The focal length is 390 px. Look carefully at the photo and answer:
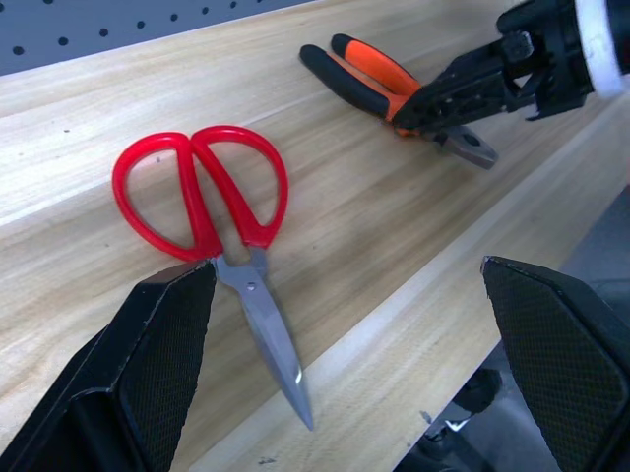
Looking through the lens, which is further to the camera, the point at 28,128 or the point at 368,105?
the point at 368,105

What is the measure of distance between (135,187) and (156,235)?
0.119 feet

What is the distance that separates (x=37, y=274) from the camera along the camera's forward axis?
0.175 meters

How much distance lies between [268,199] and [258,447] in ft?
0.419

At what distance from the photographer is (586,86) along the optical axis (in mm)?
192

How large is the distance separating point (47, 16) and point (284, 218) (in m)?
0.178

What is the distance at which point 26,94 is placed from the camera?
0.221 metres

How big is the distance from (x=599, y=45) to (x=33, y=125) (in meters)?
0.288

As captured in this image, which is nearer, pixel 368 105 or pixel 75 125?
pixel 75 125

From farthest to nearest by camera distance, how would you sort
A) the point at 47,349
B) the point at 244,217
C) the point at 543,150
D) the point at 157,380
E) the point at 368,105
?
the point at 543,150 > the point at 368,105 > the point at 244,217 > the point at 47,349 > the point at 157,380

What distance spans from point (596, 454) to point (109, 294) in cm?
18.2

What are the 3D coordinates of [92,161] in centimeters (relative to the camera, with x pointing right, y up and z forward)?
(-12.0, 4.2, 20.9)

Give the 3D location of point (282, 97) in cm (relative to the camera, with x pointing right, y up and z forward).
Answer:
(-2.1, 9.9, 27.0)

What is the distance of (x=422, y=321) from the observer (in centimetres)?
21.4

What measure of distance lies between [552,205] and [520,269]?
23.2 centimetres

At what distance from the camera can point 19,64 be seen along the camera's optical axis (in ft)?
0.737

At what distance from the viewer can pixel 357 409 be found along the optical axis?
0.597 ft

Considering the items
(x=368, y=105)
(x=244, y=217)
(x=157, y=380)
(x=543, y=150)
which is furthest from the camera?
(x=543, y=150)

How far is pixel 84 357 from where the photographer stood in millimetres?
63

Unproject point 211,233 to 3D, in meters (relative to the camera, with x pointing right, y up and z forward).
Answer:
(-0.051, 0.003, 0.195)

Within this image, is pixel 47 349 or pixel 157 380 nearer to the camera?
pixel 157 380

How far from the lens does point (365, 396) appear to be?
18.6cm

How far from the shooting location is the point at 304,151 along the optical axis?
0.250m
